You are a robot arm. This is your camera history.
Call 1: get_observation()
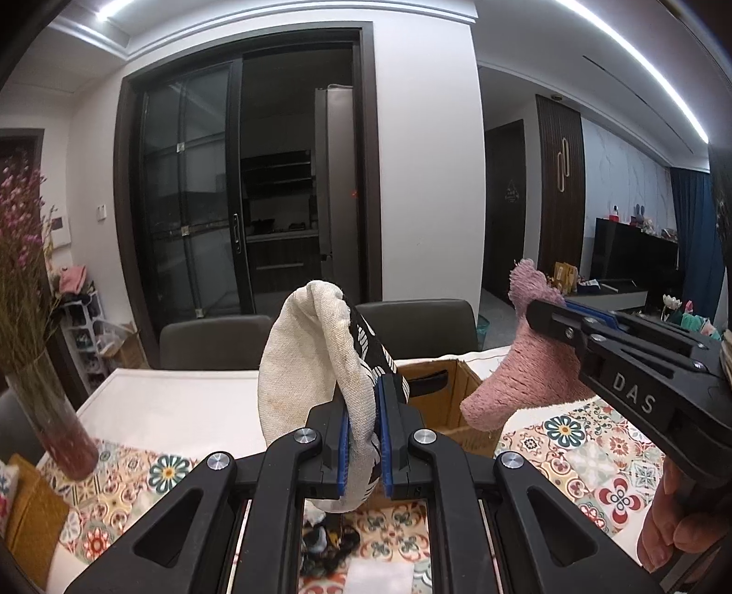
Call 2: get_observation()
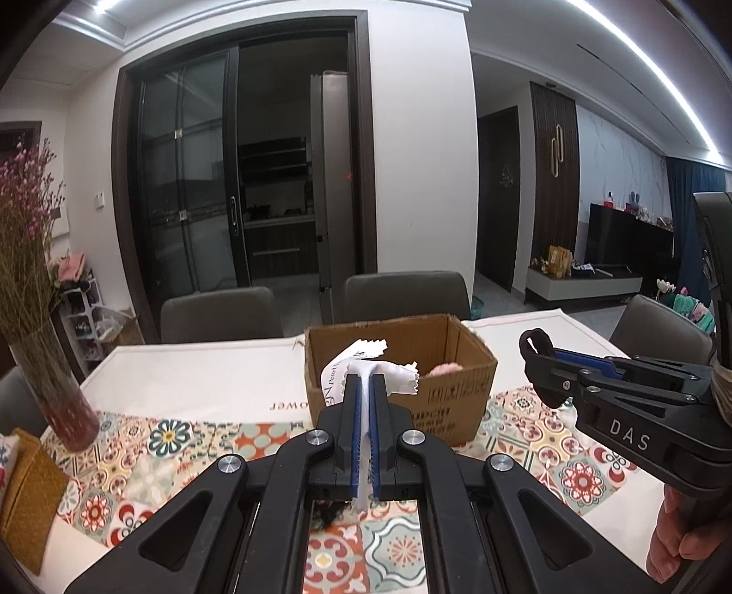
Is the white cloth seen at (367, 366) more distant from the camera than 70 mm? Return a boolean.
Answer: True
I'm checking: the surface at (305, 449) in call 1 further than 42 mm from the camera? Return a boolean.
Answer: True
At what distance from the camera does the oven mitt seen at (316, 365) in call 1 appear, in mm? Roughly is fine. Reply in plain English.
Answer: Along the camera's viewing axis, the oven mitt seen at (316, 365) in call 1 is 122 mm out.
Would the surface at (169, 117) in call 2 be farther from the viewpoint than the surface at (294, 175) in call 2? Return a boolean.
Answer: False
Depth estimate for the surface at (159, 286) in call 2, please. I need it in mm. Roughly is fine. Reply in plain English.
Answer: The camera is separated from the surface at (159, 286) in call 2 by 1498 mm.
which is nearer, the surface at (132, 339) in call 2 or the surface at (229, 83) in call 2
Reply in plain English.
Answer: Of the two, the surface at (132, 339) in call 2 and the surface at (229, 83) in call 2, the one nearest the camera is the surface at (229, 83) in call 2.
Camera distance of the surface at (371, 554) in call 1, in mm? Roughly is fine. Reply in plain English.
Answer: The surface at (371, 554) in call 1 lies at roughly 245 mm from the camera.
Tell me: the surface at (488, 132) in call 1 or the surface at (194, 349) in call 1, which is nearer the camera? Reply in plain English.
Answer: Of the surface at (194, 349) in call 1 and the surface at (488, 132) in call 1, the one nearer the lens is the surface at (194, 349) in call 1.
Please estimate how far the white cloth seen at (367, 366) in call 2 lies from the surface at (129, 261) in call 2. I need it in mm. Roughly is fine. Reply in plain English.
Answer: Straight-line distance, the white cloth seen at (367, 366) in call 2 to the surface at (129, 261) in call 2: 1901 mm.
